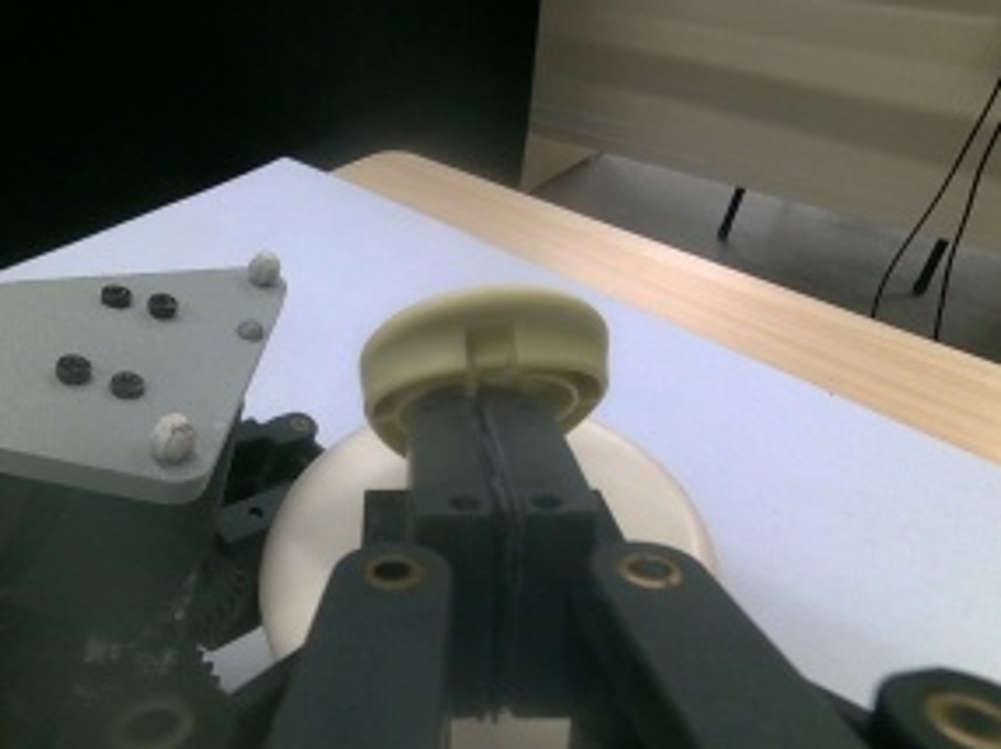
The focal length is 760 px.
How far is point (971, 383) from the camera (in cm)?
35.7
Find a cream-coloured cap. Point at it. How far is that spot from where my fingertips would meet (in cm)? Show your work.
Where the fingertips would meet: pixel (464, 446), depth ≈ 11.2 cm
Cream-coloured cap: pixel (488, 355), depth ≈ 10.0 cm
Ahead = object depth - fingertip depth = 10.0 - 11.2 = -1.2 cm
Right of the fingertips ≈ 0.2 cm
Down from the fingertips ≈ -1.3 cm
Total distance = √(ahead² + right² + down²) = √((-1.2)² + 0.2² + (-1.3)²) = 1.8 cm
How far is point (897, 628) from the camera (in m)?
0.238
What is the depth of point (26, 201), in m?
0.772
